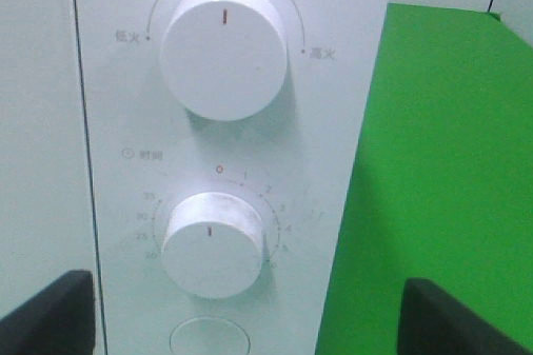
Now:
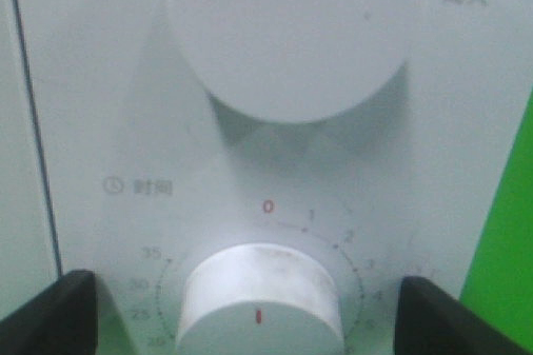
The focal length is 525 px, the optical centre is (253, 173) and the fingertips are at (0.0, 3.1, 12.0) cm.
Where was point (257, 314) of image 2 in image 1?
[209, 230]
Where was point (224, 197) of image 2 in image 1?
[193, 163]
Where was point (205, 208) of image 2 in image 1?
[182, 169]
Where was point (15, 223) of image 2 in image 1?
[69, 176]
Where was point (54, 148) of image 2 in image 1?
[94, 130]
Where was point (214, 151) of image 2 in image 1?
[187, 135]
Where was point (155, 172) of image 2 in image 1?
[152, 146]
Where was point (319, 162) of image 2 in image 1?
[248, 144]
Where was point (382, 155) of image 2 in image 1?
[285, 141]
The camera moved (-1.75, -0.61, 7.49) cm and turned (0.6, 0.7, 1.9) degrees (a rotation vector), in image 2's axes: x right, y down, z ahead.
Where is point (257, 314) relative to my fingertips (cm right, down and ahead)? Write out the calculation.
Match in image 1: (209, 230)
Lens distortion: small
Corrected for the turn = (209, 230) rotated by (-0.6, -0.7, -1.9) degrees = (204, 237)
Parallax in y = 237 - 314 = -77 px
Pixels from centre = 237 - 173 = 64 px
Depth = (focal length · move down - pixels from centre · move ahead) / parallax = (525 · (-0.61) - 64 · 7.49) / (-77) = (-320.25 - 479.36) / (-77) = -799.61 / (-77) = 10.4 cm
Right of the camera = (x - centre x) · depth / focal length = (257 - 253) · 10.4 / 525 = 0.1 cm
Down from the camera = (y - centre y) · depth / focal length = (314 - 173) · 10.4 / 525 = 2.8 cm
From the fingertips = (right, down, depth) - fingertips = (0.1, 2.8, 10.4) - (0.0, 3.1, 12.0) = (0.1, -0.3, -1.6) cm
Between the fingers? yes
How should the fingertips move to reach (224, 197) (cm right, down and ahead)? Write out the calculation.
Match in image 1: (193, 163)
Lens distortion: small
Corrected for the turn = (193, 163) rotated by (-0.6, -0.7, -1.9) degrees = (186, 171)
Parallax in x = 186 - 224 = -38 px
Pixels from centre = 186 - 253 = -67 px
Depth = (focal length · move right - pixels from centre · move ahead) / parallax = (525 · (-1.75) - (-67) · 7.49) / (-38) = (-918.75 - (-501.83)) / (-38) = -416.92 / (-38) = 11.0 cm
Right of the camera = (x - centre x) · depth / focal length = (224 - 253) · 11.0 / 525 = -0.6 cm
Down from the camera = (y - centre y) · depth / focal length = (197 - 173) · 11.0 / 525 = 0.5 cm
From the fingertips = (right, down, depth) - fingertips = (-0.6, 0.5, 11.0) - (0.0, 3.1, 12.0) = (-0.6, -2.6, -1.0) cm
Between the fingers? no
